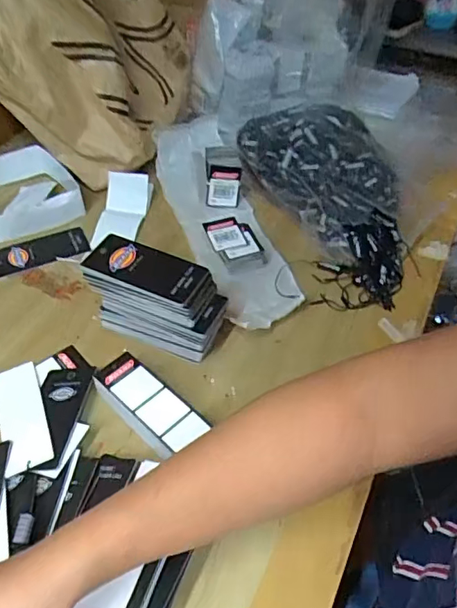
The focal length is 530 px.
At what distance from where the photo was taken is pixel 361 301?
1.802 ft

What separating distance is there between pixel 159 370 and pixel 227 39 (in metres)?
0.435

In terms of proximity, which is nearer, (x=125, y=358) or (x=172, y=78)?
(x=125, y=358)

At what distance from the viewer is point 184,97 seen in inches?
30.36

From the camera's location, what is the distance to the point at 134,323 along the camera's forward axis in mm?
489

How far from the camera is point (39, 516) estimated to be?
0.378 meters

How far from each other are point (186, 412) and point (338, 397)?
0.156m

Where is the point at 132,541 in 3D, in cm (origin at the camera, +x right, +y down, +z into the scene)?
(-4.9, 12.2, 26.6)

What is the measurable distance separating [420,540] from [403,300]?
258 mm

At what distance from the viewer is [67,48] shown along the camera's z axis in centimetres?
57.9

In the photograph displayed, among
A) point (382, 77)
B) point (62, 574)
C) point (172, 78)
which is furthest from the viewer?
point (382, 77)

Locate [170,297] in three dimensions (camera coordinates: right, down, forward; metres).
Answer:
(-0.050, -0.005, 0.453)

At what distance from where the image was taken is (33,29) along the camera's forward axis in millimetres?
562

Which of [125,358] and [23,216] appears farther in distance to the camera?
[23,216]

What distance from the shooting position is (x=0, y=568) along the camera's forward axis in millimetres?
260

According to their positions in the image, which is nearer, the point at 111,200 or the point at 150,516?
the point at 150,516

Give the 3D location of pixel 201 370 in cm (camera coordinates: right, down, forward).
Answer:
(-2.5, 6.2, 48.9)

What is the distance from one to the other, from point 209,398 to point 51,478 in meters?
0.147

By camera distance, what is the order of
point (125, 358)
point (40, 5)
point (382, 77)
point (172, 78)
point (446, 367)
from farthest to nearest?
point (382, 77), point (172, 78), point (40, 5), point (125, 358), point (446, 367)

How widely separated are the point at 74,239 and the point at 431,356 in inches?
17.41

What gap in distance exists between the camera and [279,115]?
27.27 inches

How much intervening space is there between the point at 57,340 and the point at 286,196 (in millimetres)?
316

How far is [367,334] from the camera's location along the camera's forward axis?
20.79 inches
